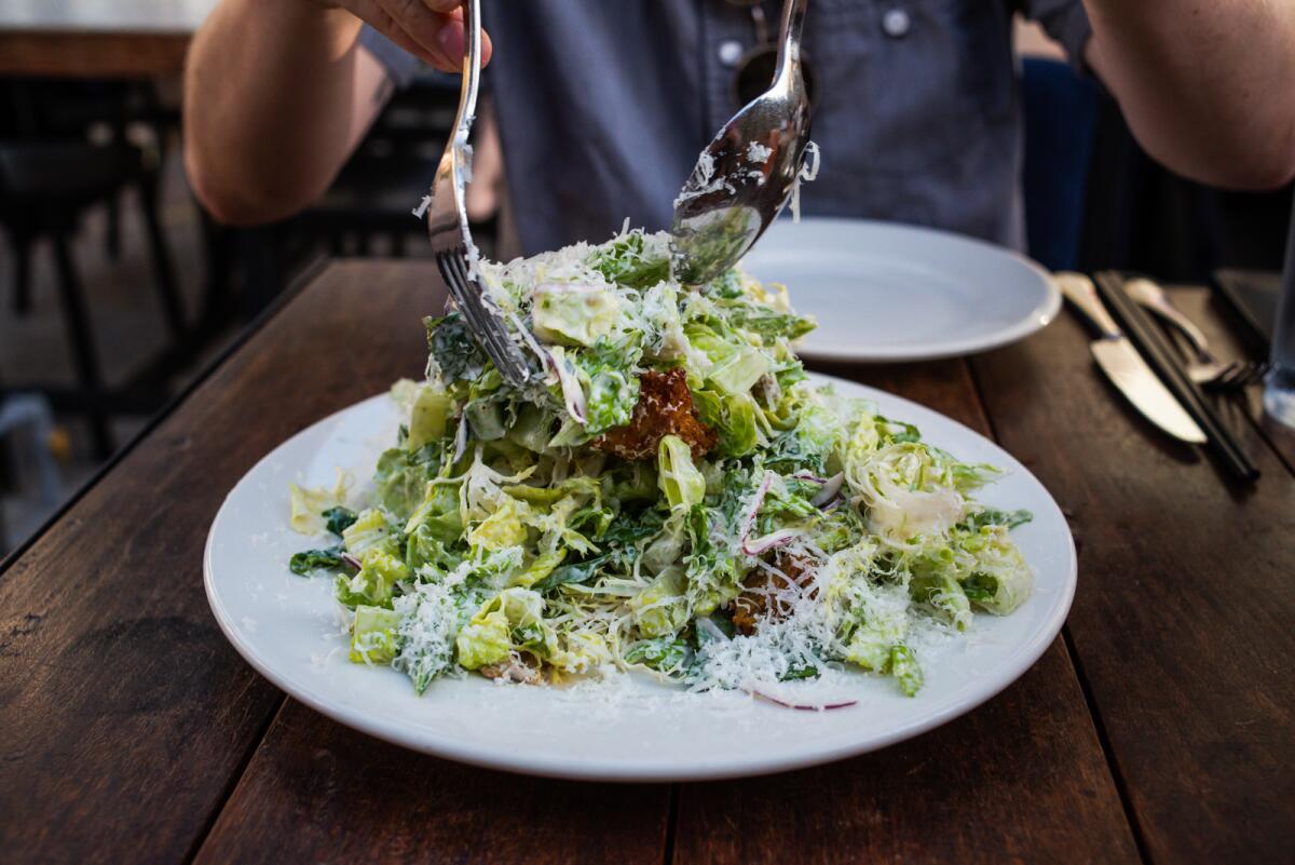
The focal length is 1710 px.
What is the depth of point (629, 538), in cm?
64.7
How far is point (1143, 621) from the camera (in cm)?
66.5
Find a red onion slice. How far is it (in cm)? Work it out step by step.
Pixel: (801, 704)
Opposite edges: (746, 691), (857, 704)
Apparent size = sqrt((857 - 746)^2 + (704 - 691)^2) = 112 px
True size: about 3.7 cm
Distance = focal length * true size / apparent size = 1710 * 3.7 / 112 = 56.5 cm
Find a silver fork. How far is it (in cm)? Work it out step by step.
Pixel: (1198, 340)
Opposite edges: (1129, 280), (1245, 386)
Apparent size = sqrt((1245 - 1129)^2 + (386 - 280)^2) = 157 px
True size: about 8.3 cm
Distance = focal length * true size / apparent size = 1710 * 8.3 / 157 = 90.4 cm
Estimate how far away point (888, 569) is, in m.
0.638
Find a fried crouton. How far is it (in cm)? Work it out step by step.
Pixel: (659, 420)
Opposite edges: (598, 449), (692, 402)
Apparent size = sqrt((692 - 598)^2 + (449 - 402)^2) = 105 px
True size: about 3.9 cm
Distance = focal length * true size / apparent size = 1710 * 3.9 / 105 = 63.5 cm
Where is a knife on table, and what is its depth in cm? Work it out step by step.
Pixel: (1128, 363)
Opposite edges: (1060, 273), (1196, 443)
Apparent size = sqrt((1196 - 1060)^2 + (443 - 273)^2) = 218 px
True size: about 11.3 cm
Distance = focal length * true size / apparent size = 1710 * 11.3 / 218 = 88.6 cm
